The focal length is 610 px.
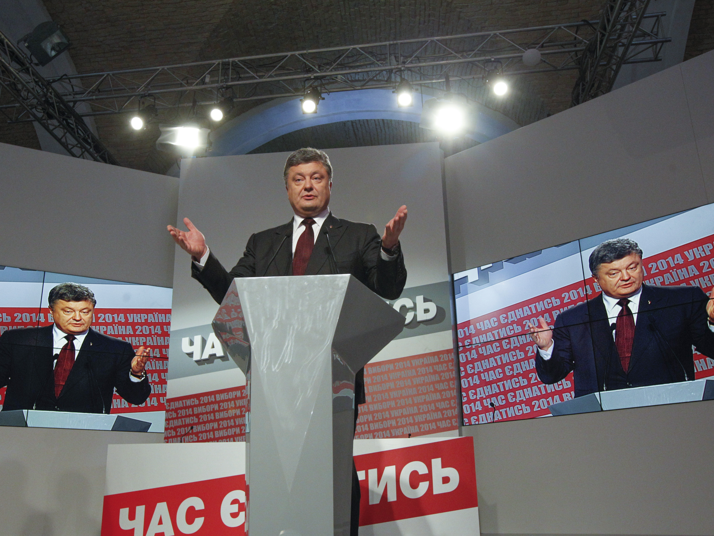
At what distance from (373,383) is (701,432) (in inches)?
84.5

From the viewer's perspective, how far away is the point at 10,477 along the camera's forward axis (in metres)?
4.15

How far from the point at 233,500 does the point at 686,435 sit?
113 inches

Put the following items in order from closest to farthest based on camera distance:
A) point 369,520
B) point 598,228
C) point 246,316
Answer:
point 246,316 < point 369,520 < point 598,228

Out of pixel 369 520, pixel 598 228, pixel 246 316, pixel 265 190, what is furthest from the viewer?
pixel 265 190

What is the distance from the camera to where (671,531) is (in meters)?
3.66

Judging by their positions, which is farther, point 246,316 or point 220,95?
point 220,95

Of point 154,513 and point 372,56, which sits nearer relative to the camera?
point 154,513

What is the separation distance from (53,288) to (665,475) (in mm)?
4530

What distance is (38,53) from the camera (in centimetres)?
629

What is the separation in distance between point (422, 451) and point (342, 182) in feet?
11.0

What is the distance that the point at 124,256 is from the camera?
5.10 metres

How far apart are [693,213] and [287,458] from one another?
3716mm

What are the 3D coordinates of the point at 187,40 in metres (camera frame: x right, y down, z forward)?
(-1.92, -2.58, 6.85)

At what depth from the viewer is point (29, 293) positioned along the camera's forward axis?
15.2 feet

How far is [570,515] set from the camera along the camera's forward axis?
4.03 m

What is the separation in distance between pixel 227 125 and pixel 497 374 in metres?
5.14

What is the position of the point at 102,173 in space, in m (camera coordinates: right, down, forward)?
(-2.20, -0.81, 5.21)

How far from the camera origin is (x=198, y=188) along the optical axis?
5.32 metres

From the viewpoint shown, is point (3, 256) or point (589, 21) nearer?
point (3, 256)

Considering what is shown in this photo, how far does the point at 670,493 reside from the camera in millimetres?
3702

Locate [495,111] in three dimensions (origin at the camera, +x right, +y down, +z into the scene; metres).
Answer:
(1.77, -2.00, 7.78)

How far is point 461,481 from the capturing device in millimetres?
2200
